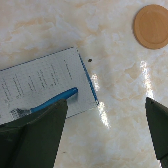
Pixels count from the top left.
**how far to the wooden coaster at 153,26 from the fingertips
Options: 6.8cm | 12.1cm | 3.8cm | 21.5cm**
21.5cm

